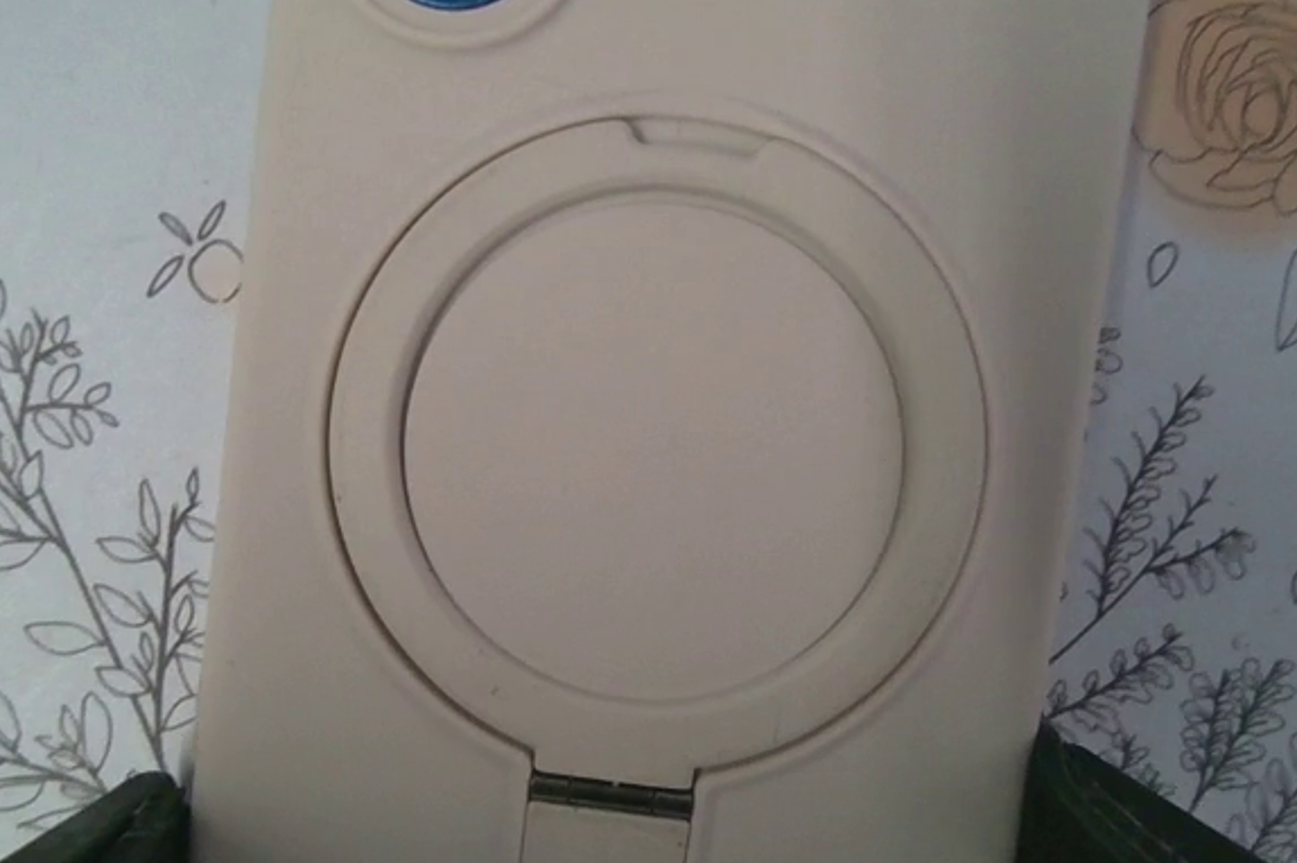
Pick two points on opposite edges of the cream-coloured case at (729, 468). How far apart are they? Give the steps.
Physical size: about 8.4 cm
Opposite edges: (231, 419), (1070, 502)
Apparent size = sqrt((1070 - 231)^2 + (502 - 419)^2) = 843 px
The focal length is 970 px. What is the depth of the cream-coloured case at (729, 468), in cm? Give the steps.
Depth = focal length * physical size / apparent size = 970 * 8.4 / 843 = 9.7 cm
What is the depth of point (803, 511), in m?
0.096
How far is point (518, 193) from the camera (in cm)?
9.4
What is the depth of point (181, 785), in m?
0.098
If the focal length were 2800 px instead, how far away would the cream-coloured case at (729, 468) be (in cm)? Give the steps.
Depth = focal length * physical size / apparent size = 2800 * 8.4 / 843 = 27.9 cm
